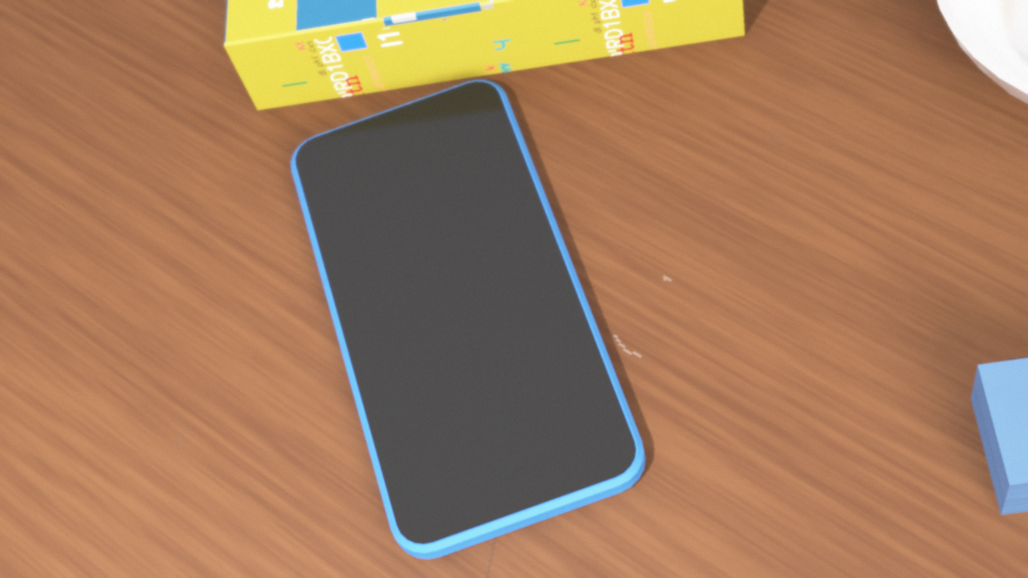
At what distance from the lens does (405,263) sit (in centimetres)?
46.4

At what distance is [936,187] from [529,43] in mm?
139

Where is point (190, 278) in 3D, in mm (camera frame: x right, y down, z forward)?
(-105, -3, 485)

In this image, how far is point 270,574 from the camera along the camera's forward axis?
0.428m

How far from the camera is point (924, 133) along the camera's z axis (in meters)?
0.465

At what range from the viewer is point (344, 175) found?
48.5cm

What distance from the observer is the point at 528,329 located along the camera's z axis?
44.4 centimetres

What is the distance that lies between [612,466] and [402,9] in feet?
0.543

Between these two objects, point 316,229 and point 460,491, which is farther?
point 316,229

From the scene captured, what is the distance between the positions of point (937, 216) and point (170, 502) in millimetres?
246

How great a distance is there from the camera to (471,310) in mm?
451

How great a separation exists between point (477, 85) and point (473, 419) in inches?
4.82

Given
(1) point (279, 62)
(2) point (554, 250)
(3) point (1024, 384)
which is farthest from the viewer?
(1) point (279, 62)

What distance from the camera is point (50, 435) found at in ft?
1.523

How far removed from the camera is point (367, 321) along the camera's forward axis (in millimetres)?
456

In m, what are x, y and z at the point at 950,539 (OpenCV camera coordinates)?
(0.117, 0.067, 0.399)

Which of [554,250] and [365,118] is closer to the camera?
[554,250]
